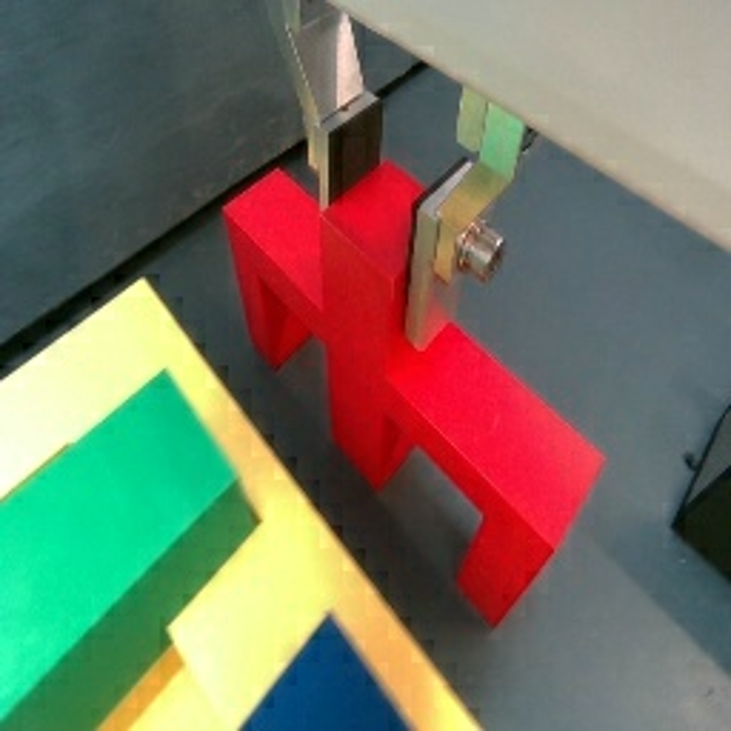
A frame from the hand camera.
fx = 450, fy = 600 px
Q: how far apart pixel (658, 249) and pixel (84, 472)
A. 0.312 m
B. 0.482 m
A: A.
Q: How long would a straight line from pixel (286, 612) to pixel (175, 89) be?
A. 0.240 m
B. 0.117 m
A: A.
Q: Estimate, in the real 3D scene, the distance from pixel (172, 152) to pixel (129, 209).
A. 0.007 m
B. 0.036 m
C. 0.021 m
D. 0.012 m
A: B.
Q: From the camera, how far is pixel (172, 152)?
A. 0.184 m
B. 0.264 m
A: B.
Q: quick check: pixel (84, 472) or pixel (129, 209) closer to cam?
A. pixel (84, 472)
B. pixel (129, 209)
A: A.
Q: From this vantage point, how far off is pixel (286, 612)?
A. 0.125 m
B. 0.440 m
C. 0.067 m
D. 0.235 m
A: A.
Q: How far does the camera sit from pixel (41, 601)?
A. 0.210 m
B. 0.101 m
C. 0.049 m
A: B.
